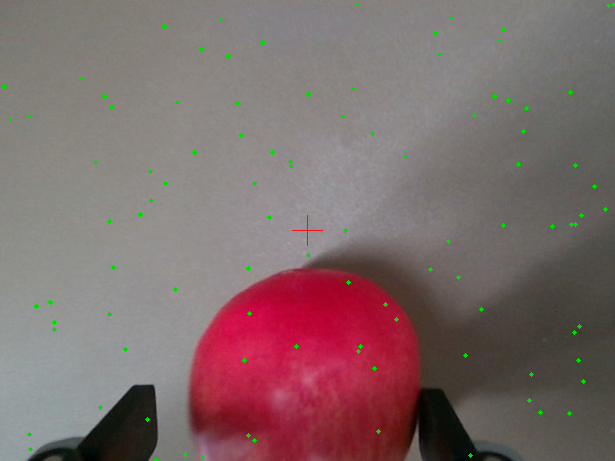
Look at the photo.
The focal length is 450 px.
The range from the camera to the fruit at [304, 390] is 13 cm.
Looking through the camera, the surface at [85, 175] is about 22 cm away.
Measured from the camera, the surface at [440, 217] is 16 cm away.
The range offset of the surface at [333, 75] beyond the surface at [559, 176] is 2 cm.
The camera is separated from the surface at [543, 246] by 15 cm.
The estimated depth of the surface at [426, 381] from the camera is 17 cm.
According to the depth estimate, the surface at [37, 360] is 25 cm from the camera.
